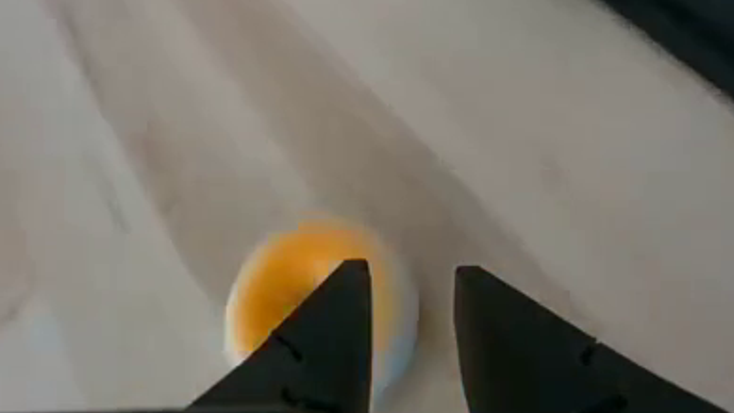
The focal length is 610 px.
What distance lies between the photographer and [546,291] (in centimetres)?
16.0

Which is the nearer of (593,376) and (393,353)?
(593,376)

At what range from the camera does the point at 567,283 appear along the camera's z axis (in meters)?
0.160

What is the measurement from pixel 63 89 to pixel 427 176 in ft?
0.479

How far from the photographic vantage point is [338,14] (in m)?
0.208

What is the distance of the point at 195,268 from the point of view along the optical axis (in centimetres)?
18.9

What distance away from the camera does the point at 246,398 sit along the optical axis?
6.1 cm

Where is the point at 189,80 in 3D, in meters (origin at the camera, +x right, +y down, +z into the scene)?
(-0.063, -0.045, 0.215)

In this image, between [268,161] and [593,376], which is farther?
[268,161]

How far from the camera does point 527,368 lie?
7.7cm

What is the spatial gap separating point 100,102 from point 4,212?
0.168 ft

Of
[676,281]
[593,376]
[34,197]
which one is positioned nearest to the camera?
[593,376]

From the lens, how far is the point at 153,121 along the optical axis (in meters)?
0.213

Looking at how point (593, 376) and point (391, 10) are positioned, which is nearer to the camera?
point (593, 376)

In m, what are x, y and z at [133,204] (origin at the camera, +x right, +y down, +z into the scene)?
(-0.078, -0.001, 0.203)

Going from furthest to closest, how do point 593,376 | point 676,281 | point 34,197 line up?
point 34,197
point 676,281
point 593,376

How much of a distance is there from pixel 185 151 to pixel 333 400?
159 mm

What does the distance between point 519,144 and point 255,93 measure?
0.090m

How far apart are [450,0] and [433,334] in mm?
107

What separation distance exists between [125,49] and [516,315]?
0.196m

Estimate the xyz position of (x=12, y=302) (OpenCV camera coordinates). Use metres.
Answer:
(-0.118, 0.032, 0.202)

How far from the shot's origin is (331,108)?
19.6 centimetres

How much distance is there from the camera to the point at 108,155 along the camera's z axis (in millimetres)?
213
